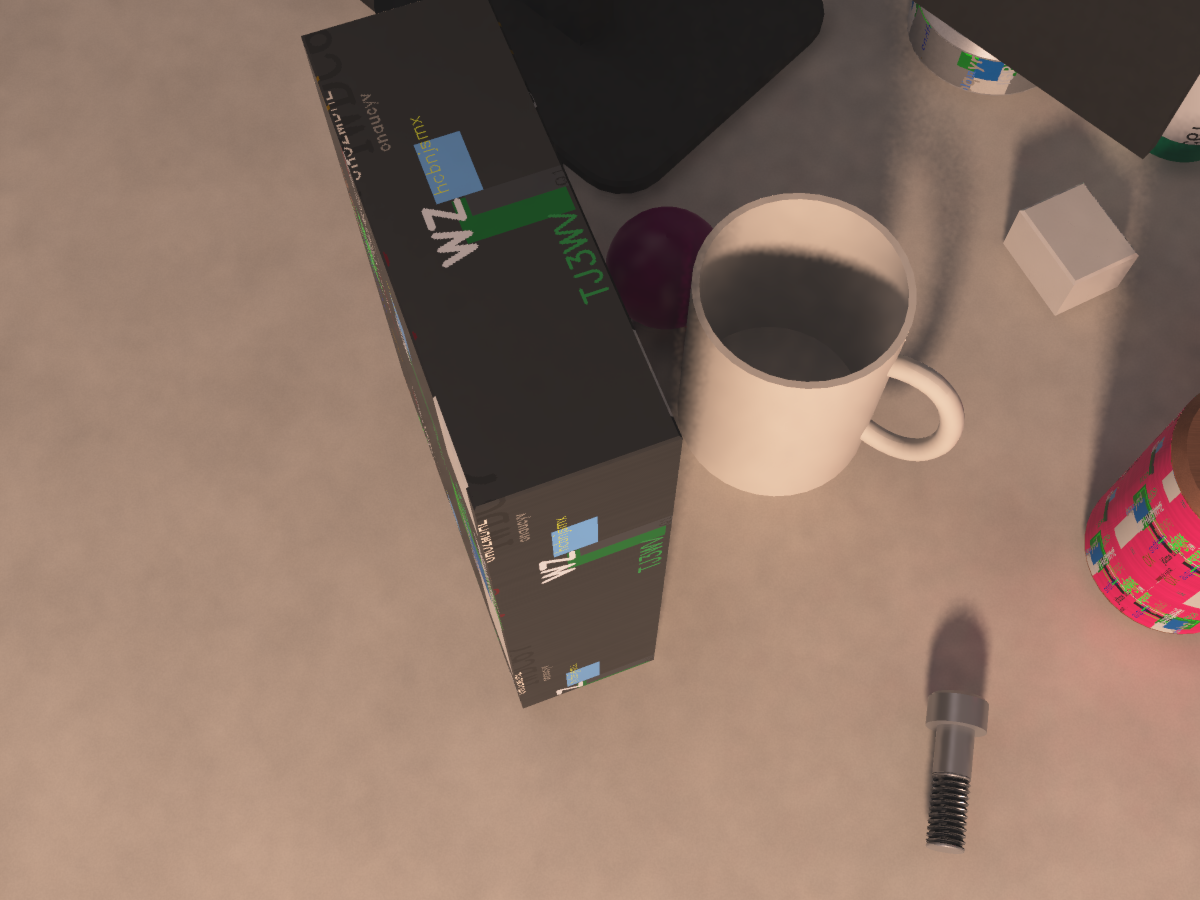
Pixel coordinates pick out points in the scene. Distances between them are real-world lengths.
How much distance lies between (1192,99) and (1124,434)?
0.166 meters

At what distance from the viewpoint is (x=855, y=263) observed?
57.6cm

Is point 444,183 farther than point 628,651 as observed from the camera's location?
No

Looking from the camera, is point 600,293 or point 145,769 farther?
point 145,769

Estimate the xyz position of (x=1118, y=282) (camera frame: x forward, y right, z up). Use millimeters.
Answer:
(657, 250, 81)

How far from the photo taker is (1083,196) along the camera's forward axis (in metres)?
0.647

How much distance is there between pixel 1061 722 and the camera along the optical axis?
0.580 metres

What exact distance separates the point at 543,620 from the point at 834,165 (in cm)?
32.7

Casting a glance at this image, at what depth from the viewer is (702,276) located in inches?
21.94

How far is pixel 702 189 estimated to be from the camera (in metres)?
0.686

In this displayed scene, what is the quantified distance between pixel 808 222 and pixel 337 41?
0.729 ft

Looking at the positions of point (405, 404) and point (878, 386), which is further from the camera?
point (405, 404)

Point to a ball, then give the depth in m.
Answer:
[657,264], 0.607 m

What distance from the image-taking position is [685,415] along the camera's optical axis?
612mm

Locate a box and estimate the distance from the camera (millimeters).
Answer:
(507, 337), 383 millimeters

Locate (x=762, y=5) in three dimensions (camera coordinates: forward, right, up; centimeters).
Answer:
(72.0, 8.6, 23.4)

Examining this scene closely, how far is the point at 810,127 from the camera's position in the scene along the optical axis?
701mm

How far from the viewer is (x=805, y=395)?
523 mm
